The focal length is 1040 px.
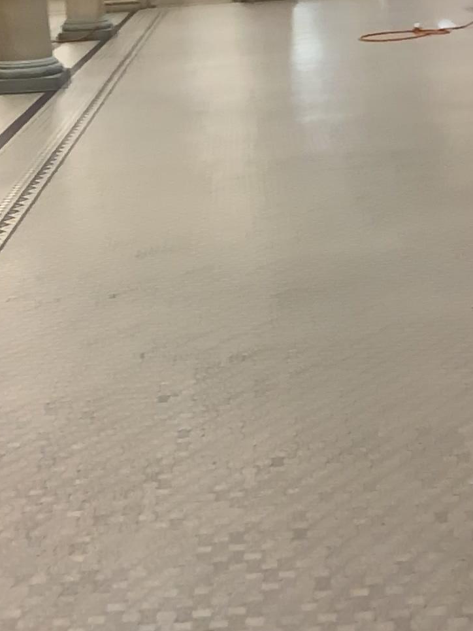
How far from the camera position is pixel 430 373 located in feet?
11.3

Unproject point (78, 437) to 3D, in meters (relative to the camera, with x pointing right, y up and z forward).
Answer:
(-0.48, -0.36, 3.19)

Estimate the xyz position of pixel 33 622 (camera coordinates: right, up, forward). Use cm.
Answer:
(-45, -68, 241)

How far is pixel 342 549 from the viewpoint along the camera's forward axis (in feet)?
8.46

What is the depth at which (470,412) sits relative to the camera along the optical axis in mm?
3178

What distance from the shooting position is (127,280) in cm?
445

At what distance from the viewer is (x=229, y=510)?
2.77 metres

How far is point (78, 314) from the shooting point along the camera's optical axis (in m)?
4.12

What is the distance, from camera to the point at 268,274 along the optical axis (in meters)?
4.41

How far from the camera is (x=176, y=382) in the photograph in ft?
11.5

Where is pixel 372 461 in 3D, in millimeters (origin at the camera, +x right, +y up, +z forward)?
(375, -399, 2947)

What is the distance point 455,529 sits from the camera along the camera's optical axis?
103 inches
